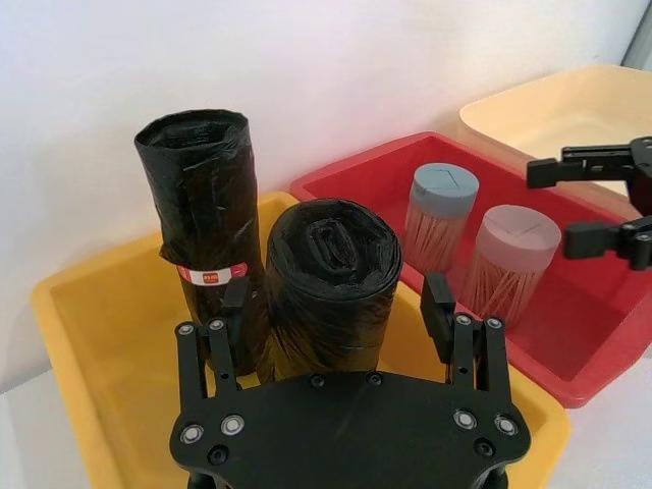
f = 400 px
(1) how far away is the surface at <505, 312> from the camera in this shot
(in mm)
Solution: Looks like 287mm.
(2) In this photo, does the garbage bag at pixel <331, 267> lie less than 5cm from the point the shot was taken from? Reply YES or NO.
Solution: NO.
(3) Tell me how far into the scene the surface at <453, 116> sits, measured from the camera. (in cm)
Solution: It's 46.0cm away.
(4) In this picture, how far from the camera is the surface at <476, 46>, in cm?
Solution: Approximately 42.6cm.
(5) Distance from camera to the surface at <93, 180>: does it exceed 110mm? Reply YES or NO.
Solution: YES.
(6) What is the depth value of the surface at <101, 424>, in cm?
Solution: 17.7cm, roughly.
